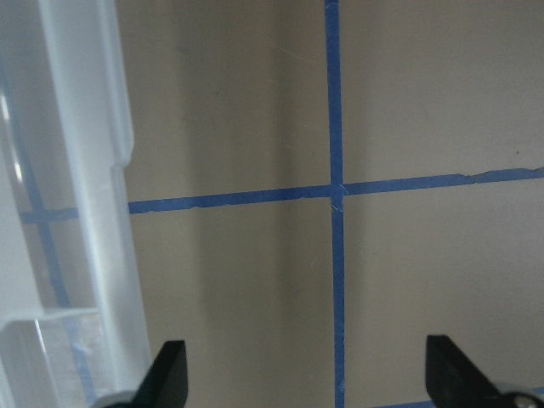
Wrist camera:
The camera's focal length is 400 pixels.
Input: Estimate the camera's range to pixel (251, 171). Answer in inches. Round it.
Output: ~12 inches
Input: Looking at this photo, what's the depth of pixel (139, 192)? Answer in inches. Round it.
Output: ~12 inches
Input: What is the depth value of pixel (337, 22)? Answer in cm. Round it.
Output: ~28 centimetres
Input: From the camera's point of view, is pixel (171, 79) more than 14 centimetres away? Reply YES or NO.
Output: YES
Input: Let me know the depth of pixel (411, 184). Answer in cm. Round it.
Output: ~32 centimetres
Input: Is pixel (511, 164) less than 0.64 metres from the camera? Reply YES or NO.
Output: YES
